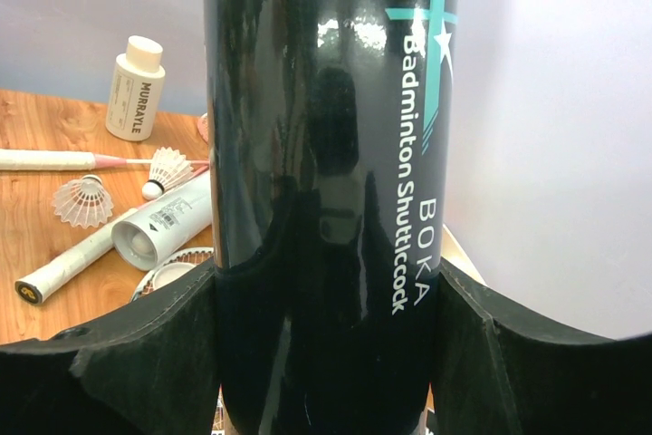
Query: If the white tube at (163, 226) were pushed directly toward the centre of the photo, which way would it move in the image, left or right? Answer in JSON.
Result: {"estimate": "right"}
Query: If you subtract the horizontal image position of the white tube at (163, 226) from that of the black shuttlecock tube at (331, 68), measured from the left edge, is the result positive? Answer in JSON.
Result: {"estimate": "yes"}
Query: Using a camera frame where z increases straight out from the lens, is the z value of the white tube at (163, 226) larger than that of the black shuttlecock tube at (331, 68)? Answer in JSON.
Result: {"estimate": "yes"}
